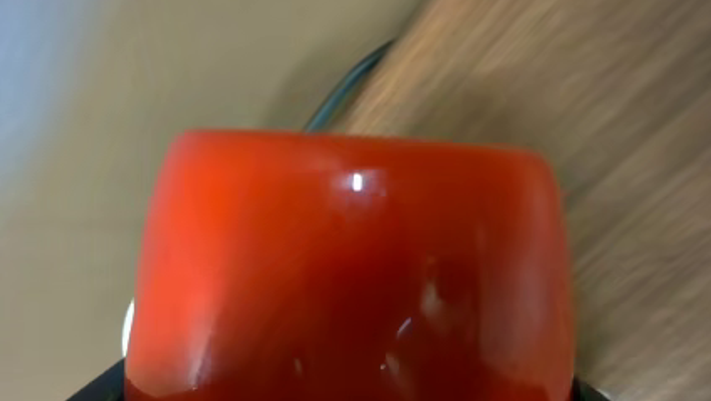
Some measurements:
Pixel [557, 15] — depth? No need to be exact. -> 194 millimeters from the camera.
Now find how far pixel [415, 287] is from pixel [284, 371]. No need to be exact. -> About 18 millimeters apart.
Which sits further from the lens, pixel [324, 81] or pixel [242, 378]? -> I'd go with pixel [324, 81].
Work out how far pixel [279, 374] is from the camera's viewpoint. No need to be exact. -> 65 millimeters from the camera.
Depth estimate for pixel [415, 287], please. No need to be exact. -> Close to 67 millimeters.
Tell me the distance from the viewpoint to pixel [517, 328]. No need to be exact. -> Pixel [517, 328] sits about 71 millimeters away.
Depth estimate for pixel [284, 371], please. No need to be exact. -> Estimated at 65 millimeters.
